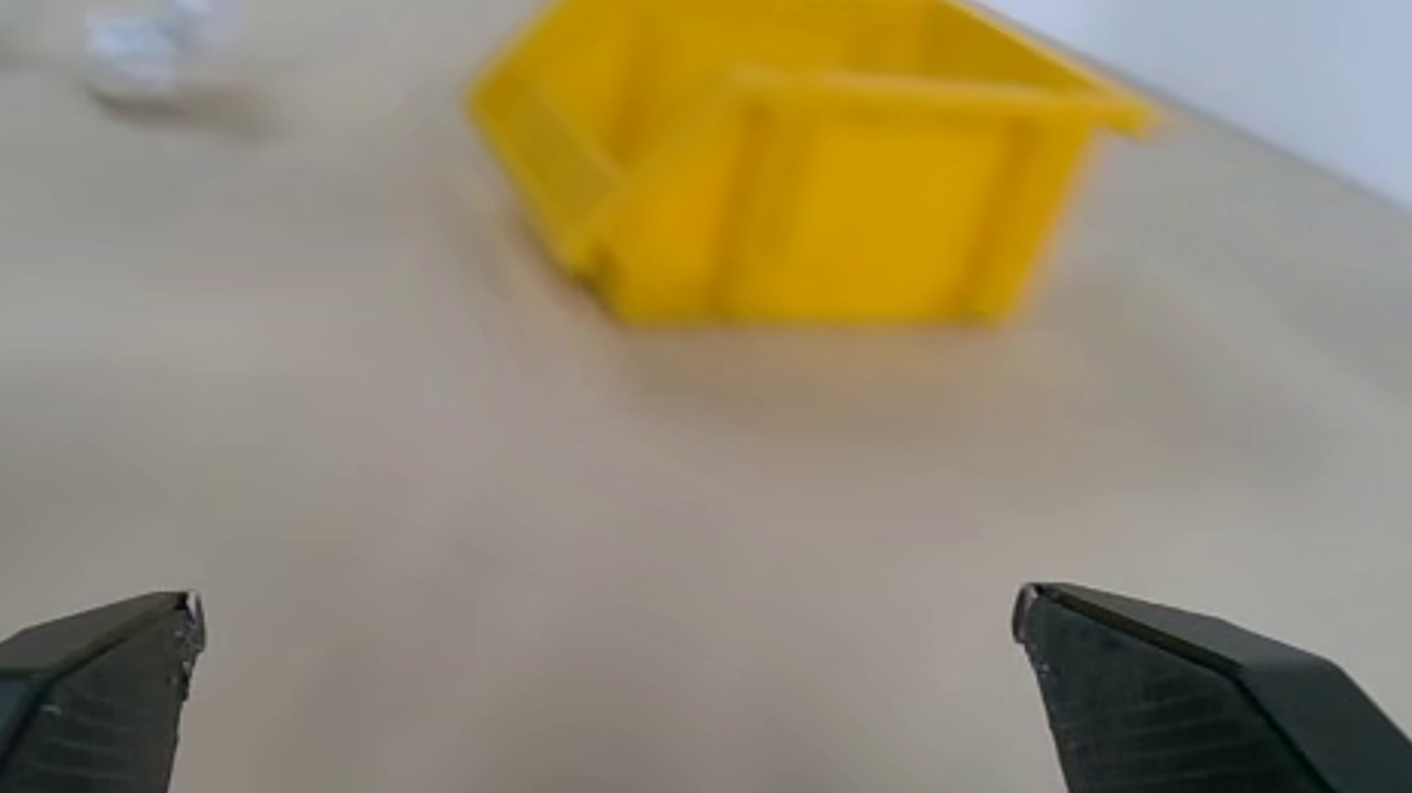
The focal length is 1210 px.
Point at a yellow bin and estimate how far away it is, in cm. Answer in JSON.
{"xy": [733, 144], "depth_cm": 32.3}
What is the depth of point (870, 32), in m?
0.443
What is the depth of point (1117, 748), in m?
0.088
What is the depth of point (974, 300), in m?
0.392
